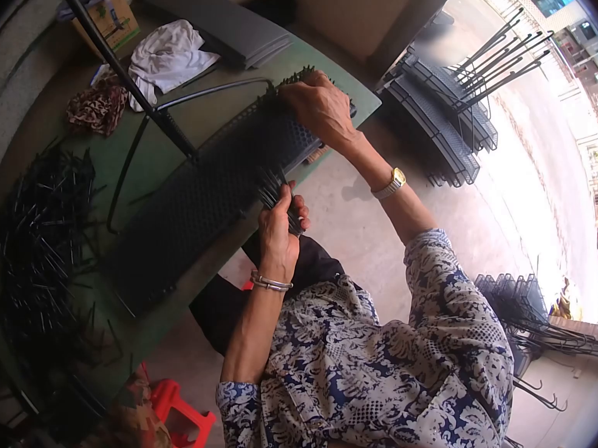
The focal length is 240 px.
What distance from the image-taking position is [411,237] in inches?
15.24

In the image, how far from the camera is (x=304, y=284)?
52.0 centimetres

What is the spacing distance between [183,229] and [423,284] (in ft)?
1.306

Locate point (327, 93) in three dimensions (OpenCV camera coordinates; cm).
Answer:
(4.1, -19.0, 30.8)

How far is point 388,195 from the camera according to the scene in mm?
361

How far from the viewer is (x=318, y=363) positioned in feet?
0.919

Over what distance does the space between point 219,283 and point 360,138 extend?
50.0 cm

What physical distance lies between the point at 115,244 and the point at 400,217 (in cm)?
53.0

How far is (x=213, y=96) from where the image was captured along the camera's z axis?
47.9cm

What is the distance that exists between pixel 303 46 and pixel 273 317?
64.3 cm

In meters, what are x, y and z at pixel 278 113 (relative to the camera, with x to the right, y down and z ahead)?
(-0.038, -0.209, 0.415)

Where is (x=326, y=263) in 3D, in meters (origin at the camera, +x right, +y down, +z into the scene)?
(0.062, 0.089, 0.528)

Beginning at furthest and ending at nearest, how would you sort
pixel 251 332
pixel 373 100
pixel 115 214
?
pixel 373 100 → pixel 115 214 → pixel 251 332

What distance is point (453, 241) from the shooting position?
1352 mm

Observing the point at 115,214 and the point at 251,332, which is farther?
the point at 115,214

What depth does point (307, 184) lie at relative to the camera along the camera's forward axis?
1148 millimetres

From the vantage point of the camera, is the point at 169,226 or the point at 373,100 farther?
the point at 373,100

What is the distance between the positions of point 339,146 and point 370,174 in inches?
2.57

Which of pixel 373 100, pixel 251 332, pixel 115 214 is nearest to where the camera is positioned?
pixel 251 332

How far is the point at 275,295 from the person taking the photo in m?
0.330

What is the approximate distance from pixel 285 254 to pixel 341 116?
0.718ft

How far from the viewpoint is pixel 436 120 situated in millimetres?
914

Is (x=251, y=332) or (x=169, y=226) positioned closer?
(x=251, y=332)
